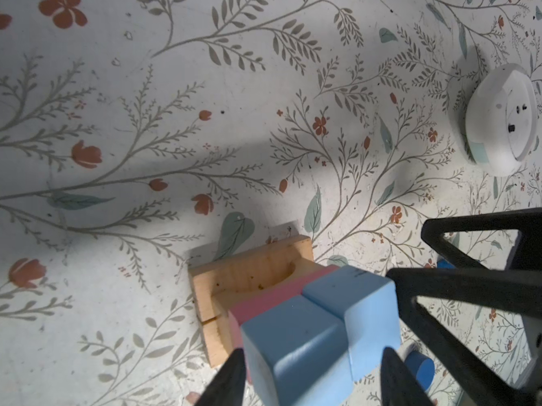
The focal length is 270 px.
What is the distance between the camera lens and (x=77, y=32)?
0.463ft

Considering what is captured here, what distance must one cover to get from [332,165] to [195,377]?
0.15 meters

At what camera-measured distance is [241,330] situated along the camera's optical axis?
10.9cm

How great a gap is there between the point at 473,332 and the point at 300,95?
33.6 cm

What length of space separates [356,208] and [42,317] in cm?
19.2

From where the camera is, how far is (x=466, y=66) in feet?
0.91

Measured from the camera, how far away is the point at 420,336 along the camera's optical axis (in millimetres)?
109

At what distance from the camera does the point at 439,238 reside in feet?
0.61

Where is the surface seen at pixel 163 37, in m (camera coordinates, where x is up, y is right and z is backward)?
(0.081, -0.054, -0.155)

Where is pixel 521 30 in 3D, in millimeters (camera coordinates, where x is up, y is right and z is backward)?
(224, 347, -334)

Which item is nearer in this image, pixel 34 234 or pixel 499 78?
pixel 34 234

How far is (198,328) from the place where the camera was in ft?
0.55

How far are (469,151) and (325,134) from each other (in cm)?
20.7

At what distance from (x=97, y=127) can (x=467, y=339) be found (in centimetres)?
39.9

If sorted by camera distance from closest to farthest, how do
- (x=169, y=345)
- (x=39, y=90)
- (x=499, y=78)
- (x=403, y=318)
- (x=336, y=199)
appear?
1. (x=403, y=318)
2. (x=39, y=90)
3. (x=169, y=345)
4. (x=336, y=199)
5. (x=499, y=78)

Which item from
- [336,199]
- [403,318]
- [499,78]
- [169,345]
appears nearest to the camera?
[403,318]

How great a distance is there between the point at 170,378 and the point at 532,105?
0.41 m

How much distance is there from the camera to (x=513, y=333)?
351 millimetres

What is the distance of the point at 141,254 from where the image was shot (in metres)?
0.15

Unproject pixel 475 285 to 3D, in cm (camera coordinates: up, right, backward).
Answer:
(-2.9, 7.6, -9.1)

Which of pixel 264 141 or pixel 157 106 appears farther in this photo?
pixel 264 141

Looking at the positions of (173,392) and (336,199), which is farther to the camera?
(336,199)

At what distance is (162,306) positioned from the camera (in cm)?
15.8
